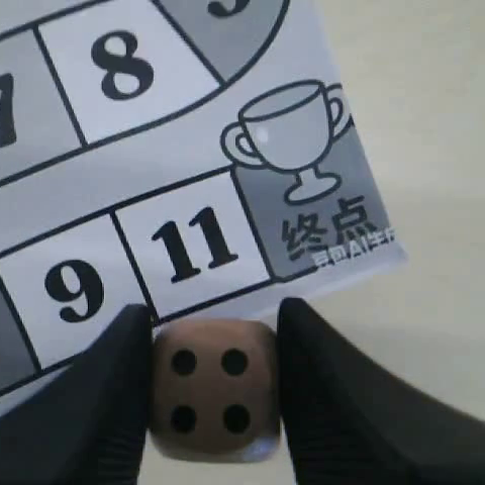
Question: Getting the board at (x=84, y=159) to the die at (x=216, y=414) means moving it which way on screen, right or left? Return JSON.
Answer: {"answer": "right"}

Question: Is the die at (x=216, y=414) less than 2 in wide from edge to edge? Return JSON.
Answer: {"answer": true}

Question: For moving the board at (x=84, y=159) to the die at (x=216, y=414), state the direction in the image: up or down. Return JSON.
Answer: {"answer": "down"}

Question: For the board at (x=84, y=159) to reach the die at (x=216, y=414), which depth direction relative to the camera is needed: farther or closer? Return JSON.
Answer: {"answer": "closer"}

